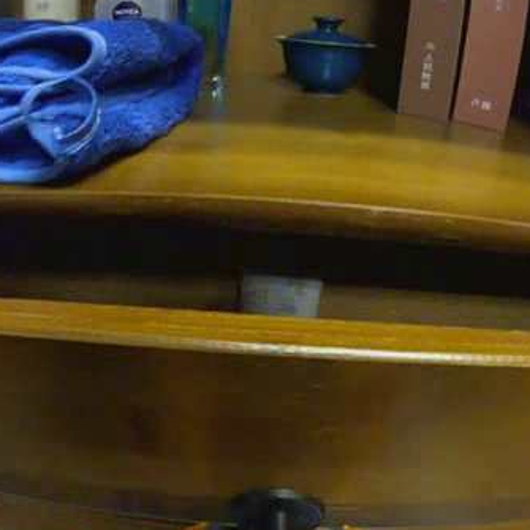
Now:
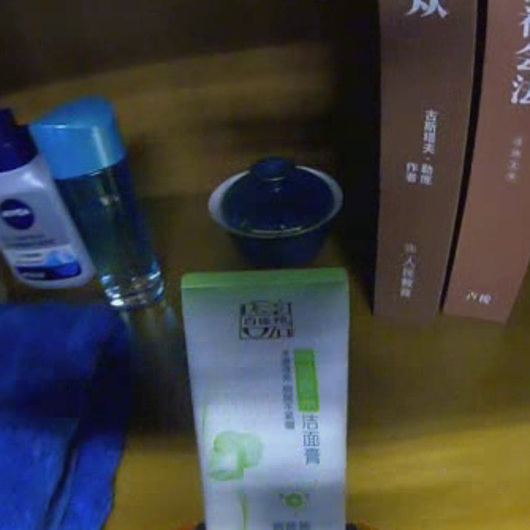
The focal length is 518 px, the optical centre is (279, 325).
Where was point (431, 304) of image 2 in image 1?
[444, 105]
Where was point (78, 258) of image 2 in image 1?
hidden
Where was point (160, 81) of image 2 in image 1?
out of view
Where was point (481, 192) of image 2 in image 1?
[479, 15]
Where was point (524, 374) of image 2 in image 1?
[520, 149]
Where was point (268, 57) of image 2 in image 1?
out of view
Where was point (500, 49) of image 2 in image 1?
out of view
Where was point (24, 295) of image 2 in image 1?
hidden
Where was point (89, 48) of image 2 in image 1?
out of view
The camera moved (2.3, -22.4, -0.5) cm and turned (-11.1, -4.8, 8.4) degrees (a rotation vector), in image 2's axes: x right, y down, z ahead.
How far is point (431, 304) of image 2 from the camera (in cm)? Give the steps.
In image 1: (444, 105)
Lens distortion: too large to triangulate
Depth by eye ~ 25.5 cm
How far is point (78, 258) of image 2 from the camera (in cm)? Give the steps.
In image 1: hidden, so can't triangulate
Depth by eye ~ 30.8 cm
